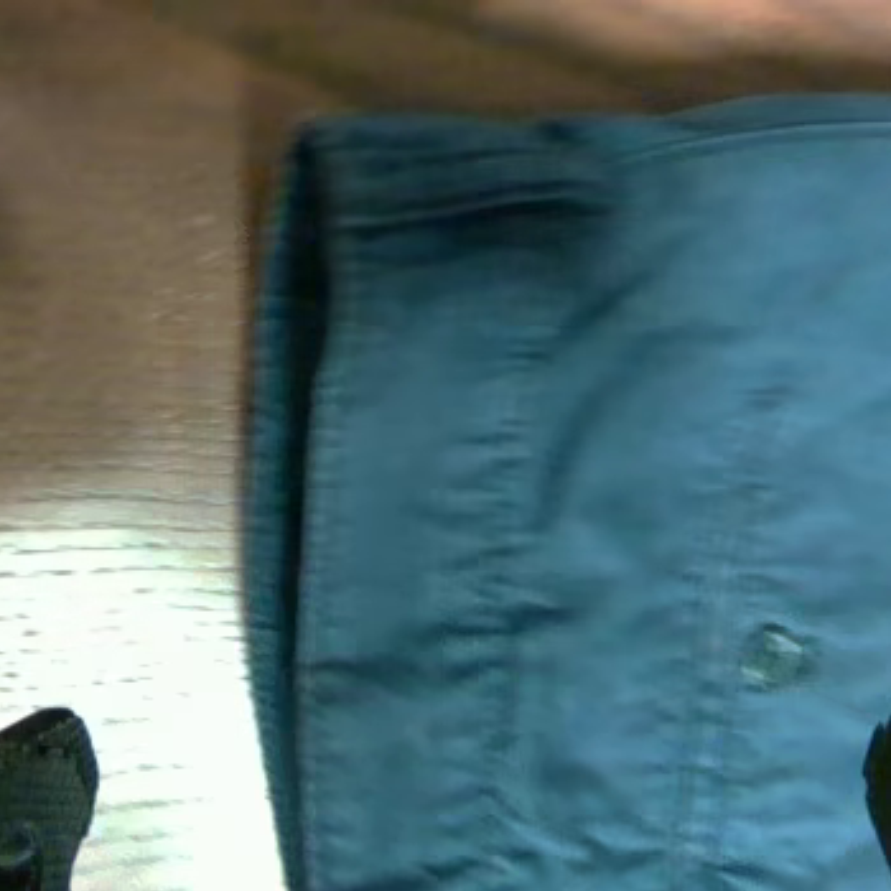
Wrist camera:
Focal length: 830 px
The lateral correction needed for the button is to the right.
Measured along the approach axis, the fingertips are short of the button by 10.5 cm.
